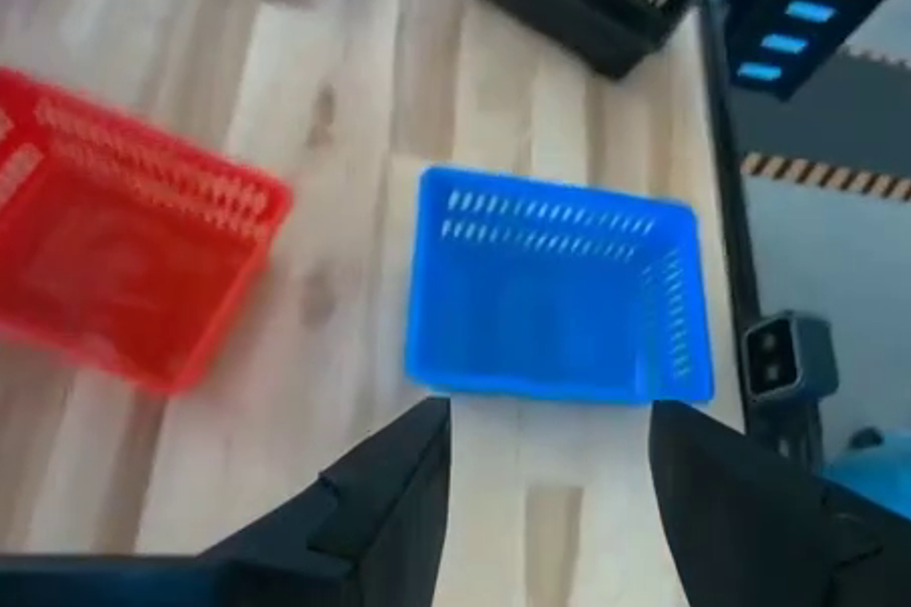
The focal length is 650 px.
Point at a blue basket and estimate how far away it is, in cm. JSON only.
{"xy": [558, 312], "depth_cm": 39.1}
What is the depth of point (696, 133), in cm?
47.4
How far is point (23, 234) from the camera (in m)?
0.335
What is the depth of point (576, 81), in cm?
46.7
